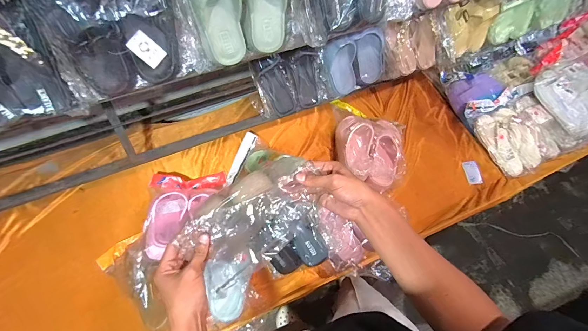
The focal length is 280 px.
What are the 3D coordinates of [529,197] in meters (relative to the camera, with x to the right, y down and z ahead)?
(1.335, 0.182, 1.591)

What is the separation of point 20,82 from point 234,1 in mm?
402

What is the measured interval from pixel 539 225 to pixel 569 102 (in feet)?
3.083

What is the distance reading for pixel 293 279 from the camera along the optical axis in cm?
75.4

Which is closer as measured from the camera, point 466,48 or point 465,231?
point 466,48

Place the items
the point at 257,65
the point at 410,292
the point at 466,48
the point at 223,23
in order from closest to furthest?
1. the point at 410,292
2. the point at 223,23
3. the point at 257,65
4. the point at 466,48

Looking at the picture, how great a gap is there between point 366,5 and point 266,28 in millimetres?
226

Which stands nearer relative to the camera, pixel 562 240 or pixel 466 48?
pixel 466 48

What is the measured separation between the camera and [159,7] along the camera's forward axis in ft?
1.578

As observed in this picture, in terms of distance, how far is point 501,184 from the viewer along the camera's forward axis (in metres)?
0.871

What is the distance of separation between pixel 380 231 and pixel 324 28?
0.445m

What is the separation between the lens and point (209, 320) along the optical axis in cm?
71.5

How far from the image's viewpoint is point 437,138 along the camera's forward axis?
96.1cm

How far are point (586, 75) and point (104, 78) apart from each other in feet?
4.361

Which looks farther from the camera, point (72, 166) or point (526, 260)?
point (526, 260)

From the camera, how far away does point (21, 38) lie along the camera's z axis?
45.5 centimetres

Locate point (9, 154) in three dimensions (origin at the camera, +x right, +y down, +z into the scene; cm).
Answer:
(-84.3, -3.4, 83.4)

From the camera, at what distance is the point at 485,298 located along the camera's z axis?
1.258 ft

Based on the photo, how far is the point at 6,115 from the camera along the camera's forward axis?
0.502 metres

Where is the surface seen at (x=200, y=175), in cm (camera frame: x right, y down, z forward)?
(-28.8, 3.1, 86.9)

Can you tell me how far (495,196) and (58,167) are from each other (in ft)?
4.401

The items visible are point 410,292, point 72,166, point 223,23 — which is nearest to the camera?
point 410,292

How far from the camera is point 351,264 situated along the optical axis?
28.20 inches
